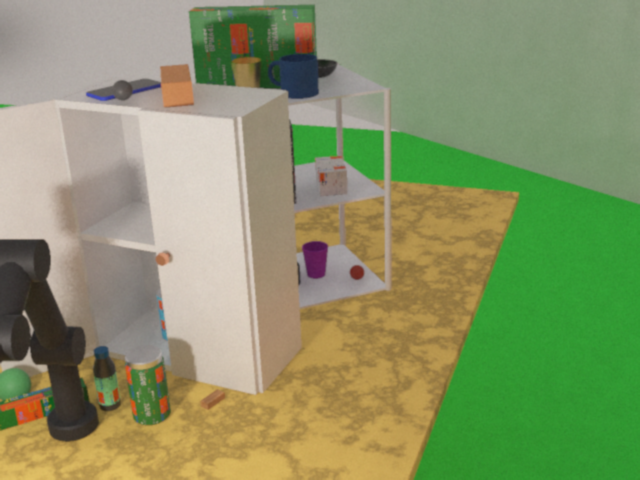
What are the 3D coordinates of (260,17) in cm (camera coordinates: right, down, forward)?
(-13.6, -51.0, 193.9)

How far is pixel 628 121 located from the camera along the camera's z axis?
4.743 metres

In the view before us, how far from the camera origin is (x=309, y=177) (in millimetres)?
2197

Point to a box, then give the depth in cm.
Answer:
[331, 176], 205.5 cm

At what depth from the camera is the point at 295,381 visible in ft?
5.971

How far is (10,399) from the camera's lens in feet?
5.650

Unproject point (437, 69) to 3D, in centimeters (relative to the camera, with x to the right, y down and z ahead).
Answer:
(80.2, -116.4, 578.0)

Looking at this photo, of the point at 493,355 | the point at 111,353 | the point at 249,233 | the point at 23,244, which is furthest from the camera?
the point at 493,355

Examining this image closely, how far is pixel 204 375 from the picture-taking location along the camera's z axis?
71.47 inches

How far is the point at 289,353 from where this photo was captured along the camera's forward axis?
74.19 inches

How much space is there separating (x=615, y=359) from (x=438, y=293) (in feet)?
5.143

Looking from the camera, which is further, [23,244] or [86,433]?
[86,433]

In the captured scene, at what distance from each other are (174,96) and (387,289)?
829mm

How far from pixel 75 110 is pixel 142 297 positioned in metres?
0.522

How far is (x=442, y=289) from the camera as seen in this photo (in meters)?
2.173

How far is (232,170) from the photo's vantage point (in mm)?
1573

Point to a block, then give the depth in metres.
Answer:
(176, 86), 1.603 metres

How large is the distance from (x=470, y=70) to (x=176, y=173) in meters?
4.234

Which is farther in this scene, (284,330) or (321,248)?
(321,248)
